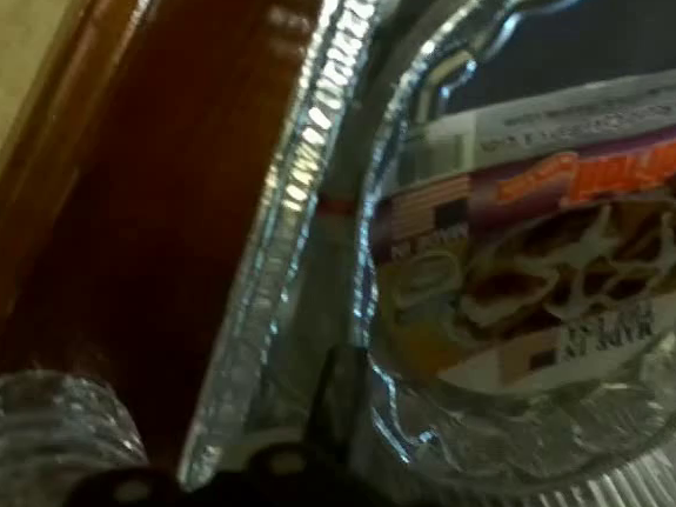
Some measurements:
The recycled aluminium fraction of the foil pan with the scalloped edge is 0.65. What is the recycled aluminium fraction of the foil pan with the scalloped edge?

0.65

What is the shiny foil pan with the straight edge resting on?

It is resting on a brown wooden surface.

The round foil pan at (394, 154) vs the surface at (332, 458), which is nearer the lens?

The surface at (332, 458)

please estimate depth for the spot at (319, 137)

0.213 m

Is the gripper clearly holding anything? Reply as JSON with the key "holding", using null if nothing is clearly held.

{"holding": null}

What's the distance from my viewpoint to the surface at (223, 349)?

0.221 m

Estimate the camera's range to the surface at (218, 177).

0.270 m

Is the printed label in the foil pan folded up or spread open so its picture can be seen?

The label is spread open, with its picture showing.

